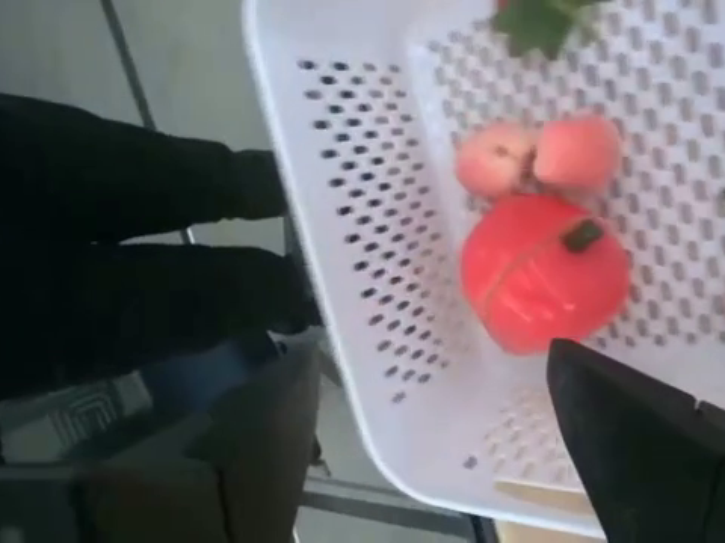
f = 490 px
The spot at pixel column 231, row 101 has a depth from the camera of 1.418 m.
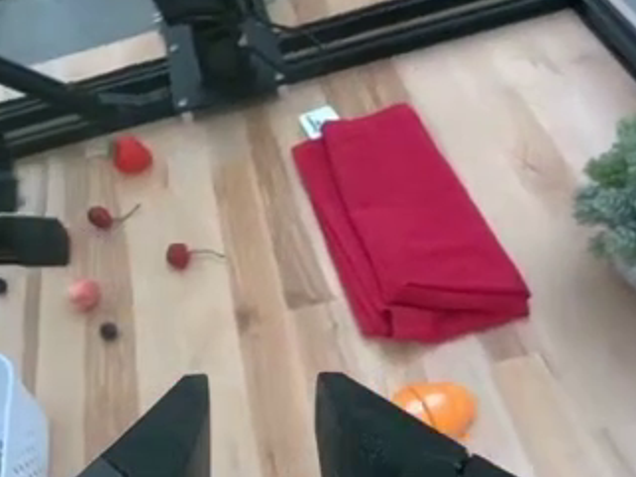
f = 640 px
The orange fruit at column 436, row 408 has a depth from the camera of 0.441 m.
